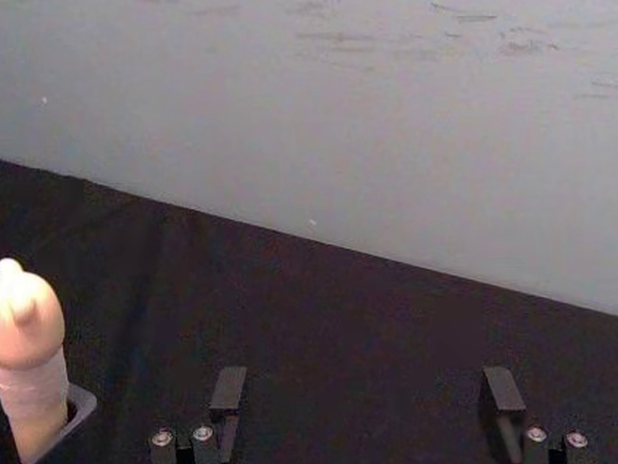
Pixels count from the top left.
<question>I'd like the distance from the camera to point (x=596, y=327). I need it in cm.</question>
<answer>35.3cm</answer>
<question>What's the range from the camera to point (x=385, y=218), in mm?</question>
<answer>425mm</answer>
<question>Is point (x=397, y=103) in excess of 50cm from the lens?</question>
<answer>no</answer>
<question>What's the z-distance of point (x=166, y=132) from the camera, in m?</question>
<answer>0.495m</answer>
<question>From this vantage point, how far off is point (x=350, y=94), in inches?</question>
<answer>15.5in</answer>
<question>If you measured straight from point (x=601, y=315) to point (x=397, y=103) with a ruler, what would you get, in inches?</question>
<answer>7.5in</answer>
